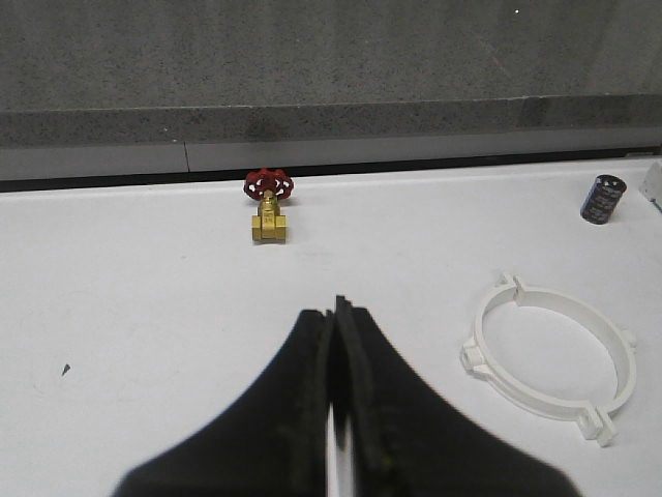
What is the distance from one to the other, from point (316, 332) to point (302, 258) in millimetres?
390

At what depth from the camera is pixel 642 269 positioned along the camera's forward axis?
0.501m

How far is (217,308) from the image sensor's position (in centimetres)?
44.8

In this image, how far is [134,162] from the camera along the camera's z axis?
22.08 inches

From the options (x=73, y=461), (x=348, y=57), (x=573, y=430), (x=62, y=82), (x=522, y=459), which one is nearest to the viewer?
(x=522, y=459)

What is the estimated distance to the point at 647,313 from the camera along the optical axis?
1.518 ft

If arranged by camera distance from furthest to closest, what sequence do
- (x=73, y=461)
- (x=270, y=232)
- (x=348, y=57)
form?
(x=348, y=57) > (x=270, y=232) > (x=73, y=461)

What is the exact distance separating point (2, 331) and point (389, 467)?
0.459 metres

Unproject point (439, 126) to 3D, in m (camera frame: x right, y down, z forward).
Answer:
(0.118, -0.109, 0.561)

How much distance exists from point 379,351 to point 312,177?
50.1cm

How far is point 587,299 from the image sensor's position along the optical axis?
1.547 feet

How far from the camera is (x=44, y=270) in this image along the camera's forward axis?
471 mm

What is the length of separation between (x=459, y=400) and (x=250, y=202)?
294mm

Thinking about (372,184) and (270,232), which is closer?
(270,232)

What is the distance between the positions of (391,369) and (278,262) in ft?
1.333

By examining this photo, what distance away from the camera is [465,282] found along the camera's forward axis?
18.99 inches

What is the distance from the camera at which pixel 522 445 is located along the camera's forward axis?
14.59 inches

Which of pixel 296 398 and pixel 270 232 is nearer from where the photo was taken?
pixel 296 398

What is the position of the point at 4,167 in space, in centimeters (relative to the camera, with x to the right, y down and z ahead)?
(-34.6, -6.2, 54.0)

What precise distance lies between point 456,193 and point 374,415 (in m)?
0.527

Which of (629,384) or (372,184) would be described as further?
(372,184)

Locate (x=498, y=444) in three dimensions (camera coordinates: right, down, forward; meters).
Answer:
(0.022, 0.029, 0.067)

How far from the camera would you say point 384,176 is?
23.52 inches
